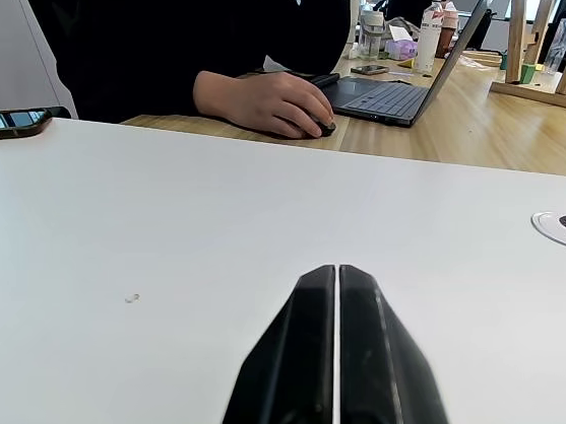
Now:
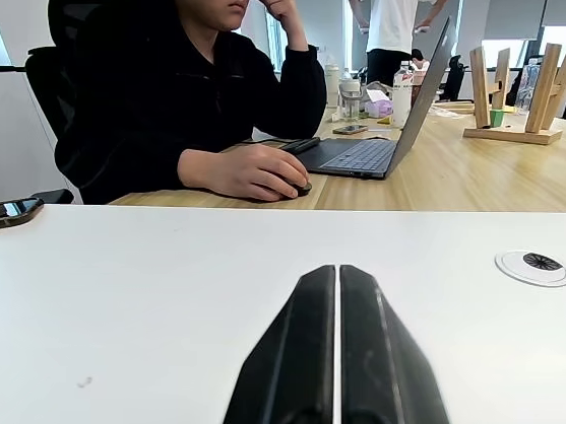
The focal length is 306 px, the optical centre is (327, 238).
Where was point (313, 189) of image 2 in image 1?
[337, 129]
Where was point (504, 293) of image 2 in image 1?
[538, 252]
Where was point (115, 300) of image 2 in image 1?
[144, 224]
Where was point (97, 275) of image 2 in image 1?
[119, 197]
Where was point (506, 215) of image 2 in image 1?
[538, 176]
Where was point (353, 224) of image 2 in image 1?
[382, 170]
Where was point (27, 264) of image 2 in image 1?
[41, 179]
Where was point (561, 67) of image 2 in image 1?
out of view
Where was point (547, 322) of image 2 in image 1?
out of view
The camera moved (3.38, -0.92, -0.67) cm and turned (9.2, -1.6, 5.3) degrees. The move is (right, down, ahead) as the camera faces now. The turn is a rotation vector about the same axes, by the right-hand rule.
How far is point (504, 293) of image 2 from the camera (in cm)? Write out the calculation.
In image 1: (538, 252)
Lens distortion: small
Without the rotation = (538, 252) rotated by (-9.2, 1.6, -5.3) degrees = (557, 282)
Shift in x = 557 - 504 = 53 px
Pixels from centre = 557 - 327 = 230 px
Depth = (focal length * move right - pixels from centre * move ahead) / shift = (306 * 3.38 - 230 * (-0.67)) / 53 = (1034.28 - (-154.1)) / 53 = 1188.38 / 53 = 22.4 cm
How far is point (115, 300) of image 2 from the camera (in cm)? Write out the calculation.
In image 1: (144, 224)
Lens distortion: small
Without the rotation = (144, 224) rotated by (-9.2, 1.6, -5.3) degrees = (155, 290)
Shift in x = 155 - 115 = 40 px
Pixels from centre = 155 - 327 = -172 px
Depth = (focal length * move right - pixels from centre * move ahead) / shift = (306 * 3.38 - (-172) * (-0.67)) / 40 = (1034.28 - 115.24) / 40 = 919.04 / 40 = 23.0 cm
